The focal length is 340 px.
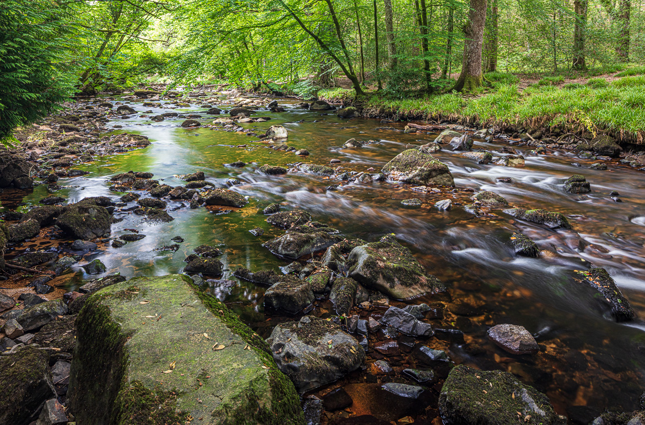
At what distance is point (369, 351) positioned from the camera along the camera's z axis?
3.30 m

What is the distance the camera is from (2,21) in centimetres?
550

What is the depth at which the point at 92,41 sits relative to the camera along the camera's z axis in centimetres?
952

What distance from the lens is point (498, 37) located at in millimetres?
20531

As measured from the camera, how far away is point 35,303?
3.77 metres

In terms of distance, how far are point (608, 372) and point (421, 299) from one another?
1.78 m

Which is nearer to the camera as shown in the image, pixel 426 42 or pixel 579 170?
pixel 579 170

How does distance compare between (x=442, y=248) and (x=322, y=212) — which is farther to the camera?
(x=322, y=212)

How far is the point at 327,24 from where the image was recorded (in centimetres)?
1791

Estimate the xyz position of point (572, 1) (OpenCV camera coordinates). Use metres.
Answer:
(16.59, -13.99, 22.47)

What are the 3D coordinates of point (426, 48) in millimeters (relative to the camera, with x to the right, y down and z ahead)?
(5169, -8130, 16844)

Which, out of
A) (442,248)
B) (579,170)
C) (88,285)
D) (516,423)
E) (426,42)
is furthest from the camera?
(426,42)

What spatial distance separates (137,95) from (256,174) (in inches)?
1014

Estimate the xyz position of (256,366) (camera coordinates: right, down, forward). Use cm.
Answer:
(-41, 95, 209)

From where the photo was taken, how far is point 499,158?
10188 millimetres

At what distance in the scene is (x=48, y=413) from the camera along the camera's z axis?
87.7 inches

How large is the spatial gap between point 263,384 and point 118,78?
13.2 meters

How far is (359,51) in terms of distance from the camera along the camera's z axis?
2445cm

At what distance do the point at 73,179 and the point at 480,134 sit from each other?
13288 millimetres

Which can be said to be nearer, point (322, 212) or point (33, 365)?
point (33, 365)

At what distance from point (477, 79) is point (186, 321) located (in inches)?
710

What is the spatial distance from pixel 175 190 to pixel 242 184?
5.73 ft

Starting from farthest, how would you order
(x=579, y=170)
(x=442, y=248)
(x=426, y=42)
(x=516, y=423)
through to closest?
(x=426, y=42) → (x=579, y=170) → (x=442, y=248) → (x=516, y=423)
